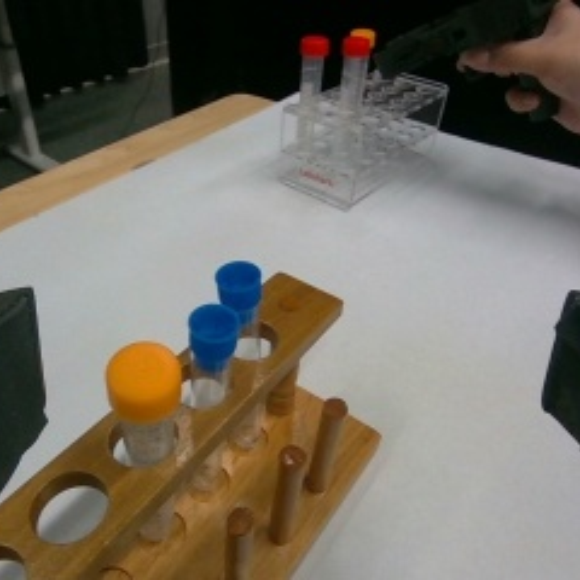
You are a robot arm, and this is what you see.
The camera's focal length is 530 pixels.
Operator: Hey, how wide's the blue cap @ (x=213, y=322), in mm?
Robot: 15
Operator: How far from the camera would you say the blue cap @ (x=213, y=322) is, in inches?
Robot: 6.7
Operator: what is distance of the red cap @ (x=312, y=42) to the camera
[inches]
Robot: 16.3
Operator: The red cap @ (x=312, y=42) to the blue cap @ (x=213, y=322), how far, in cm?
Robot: 32.7
